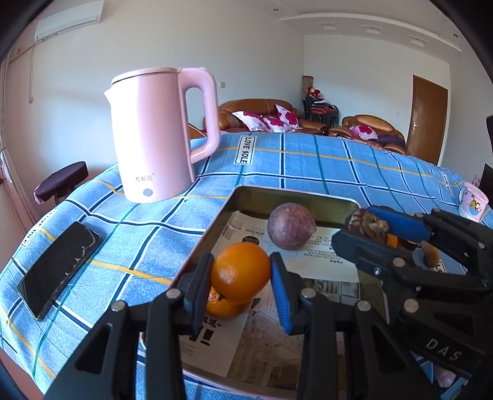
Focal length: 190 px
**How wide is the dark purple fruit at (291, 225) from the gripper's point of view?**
0.048 m

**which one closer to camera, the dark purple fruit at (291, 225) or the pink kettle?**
the dark purple fruit

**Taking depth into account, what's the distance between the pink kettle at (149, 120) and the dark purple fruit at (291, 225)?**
0.240 m

